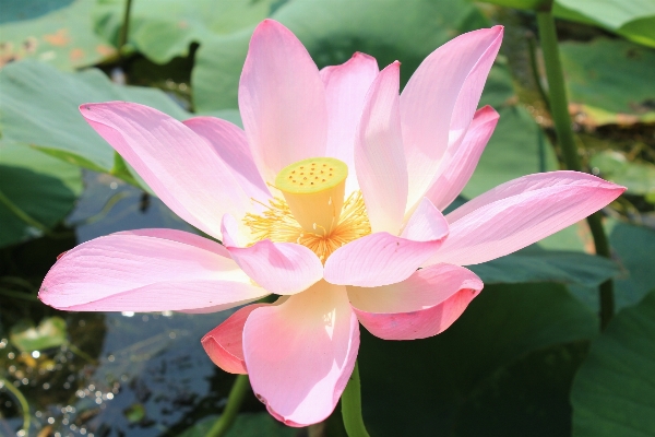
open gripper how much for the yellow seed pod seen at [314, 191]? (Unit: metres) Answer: 0.030 metres.
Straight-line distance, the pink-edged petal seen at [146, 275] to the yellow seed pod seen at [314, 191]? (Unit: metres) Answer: 0.074 metres.
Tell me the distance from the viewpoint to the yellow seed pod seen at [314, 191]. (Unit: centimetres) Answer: 37.8 centimetres.
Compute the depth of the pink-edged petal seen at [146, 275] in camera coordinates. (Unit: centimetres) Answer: 34.0 centimetres.
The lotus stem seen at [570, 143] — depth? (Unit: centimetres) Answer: 53.1 centimetres.
